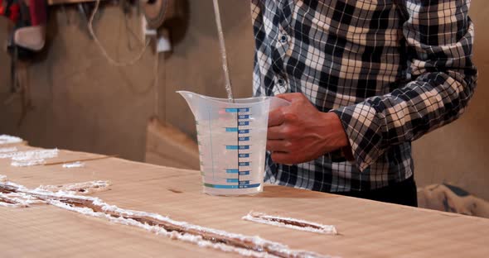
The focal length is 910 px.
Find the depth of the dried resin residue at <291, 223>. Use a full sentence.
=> Looking through the camera, the dried resin residue at <291, 223> is about 3.8 ft away.
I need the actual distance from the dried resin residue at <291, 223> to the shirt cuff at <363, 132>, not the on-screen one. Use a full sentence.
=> The shirt cuff at <363, 132> lies at a distance from the dried resin residue at <291, 223> of about 1.2 ft.
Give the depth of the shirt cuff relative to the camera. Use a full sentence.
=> From the look of it, the shirt cuff is 4.8 ft from the camera.
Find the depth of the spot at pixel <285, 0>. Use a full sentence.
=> Along the camera's viewing axis, the spot at pixel <285, 0> is 5.3 ft out.
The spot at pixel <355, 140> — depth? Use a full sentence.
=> The distance from the camera to the spot at pixel <355, 140> is 4.8 ft.
